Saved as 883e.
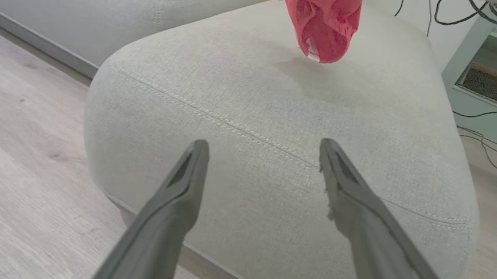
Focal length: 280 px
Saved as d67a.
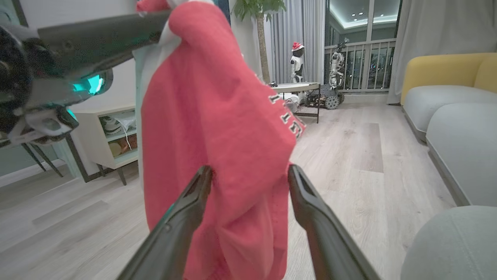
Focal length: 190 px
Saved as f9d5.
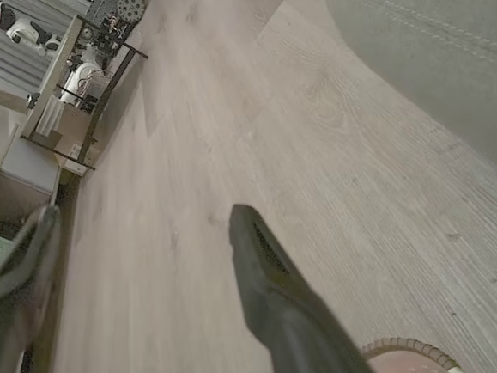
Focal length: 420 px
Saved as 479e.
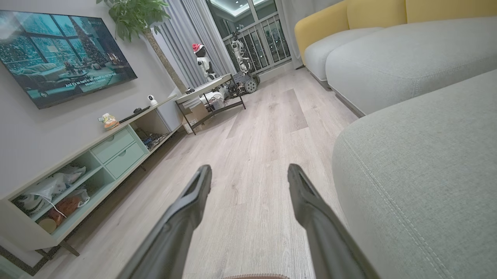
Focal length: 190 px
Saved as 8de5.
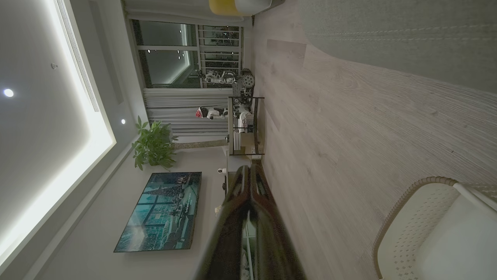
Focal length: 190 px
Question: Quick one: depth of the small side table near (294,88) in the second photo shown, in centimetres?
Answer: Estimated at 215.4 centimeters.

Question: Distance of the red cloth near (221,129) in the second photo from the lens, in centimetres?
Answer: It's roughly 13.0 centimeters from the lens.

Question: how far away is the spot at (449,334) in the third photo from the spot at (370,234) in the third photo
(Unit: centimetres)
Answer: Somewhere around 17.9 centimeters.

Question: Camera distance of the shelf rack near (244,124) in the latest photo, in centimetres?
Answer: It's about 304.4 centimeters away.

